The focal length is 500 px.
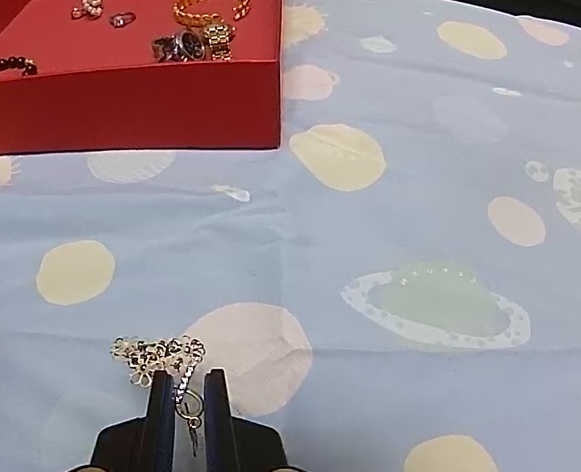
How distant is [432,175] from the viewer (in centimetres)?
22.8

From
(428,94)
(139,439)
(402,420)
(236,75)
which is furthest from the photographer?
(428,94)

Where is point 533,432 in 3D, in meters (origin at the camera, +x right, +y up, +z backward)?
(0.088, -0.065, -0.150)

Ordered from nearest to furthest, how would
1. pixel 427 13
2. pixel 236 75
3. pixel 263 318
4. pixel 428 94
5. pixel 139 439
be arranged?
pixel 139 439 → pixel 263 318 → pixel 236 75 → pixel 428 94 → pixel 427 13

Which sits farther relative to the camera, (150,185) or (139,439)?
(150,185)

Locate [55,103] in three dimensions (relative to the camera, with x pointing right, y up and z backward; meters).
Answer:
(-0.110, 0.065, -0.213)

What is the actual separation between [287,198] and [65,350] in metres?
0.111

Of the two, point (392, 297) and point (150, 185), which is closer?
point (392, 297)

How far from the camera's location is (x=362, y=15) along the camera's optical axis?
13.16 inches

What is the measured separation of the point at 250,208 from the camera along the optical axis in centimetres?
21.2

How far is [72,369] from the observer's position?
161 millimetres

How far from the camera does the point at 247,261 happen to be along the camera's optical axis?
194 millimetres

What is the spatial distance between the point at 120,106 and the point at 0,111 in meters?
0.066

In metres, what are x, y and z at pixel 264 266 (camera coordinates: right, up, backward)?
(-0.010, -0.012, -0.192)

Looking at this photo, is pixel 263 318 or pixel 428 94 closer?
pixel 263 318

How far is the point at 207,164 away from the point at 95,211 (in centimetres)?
5.7

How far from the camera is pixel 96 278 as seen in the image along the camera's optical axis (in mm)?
187

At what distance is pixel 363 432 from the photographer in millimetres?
151

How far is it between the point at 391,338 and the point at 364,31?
227 millimetres

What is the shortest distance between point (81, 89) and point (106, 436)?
171 millimetres

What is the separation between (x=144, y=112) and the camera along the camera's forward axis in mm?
219

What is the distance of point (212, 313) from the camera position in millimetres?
179

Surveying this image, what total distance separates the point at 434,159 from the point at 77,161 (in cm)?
17.8
